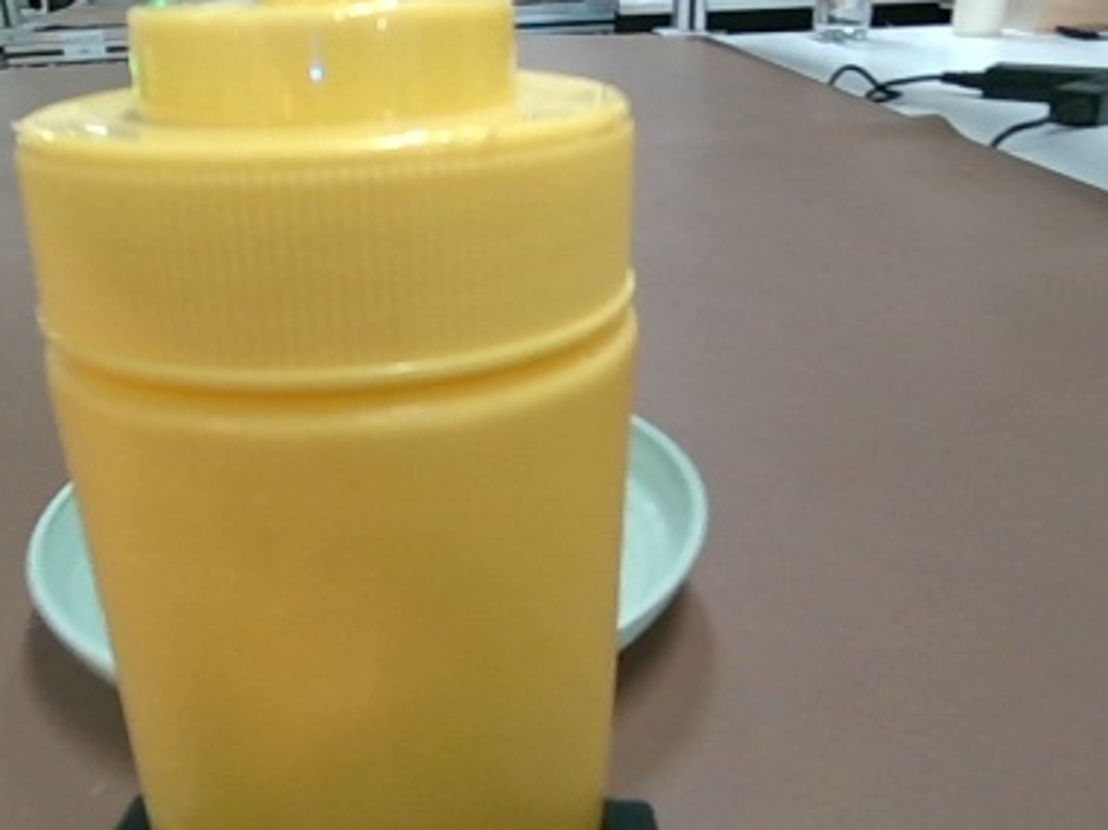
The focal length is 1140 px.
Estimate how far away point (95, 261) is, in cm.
9.8
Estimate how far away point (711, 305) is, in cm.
57.1
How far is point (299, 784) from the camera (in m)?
0.116
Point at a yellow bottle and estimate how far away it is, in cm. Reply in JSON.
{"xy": [334, 249], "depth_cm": 9.4}
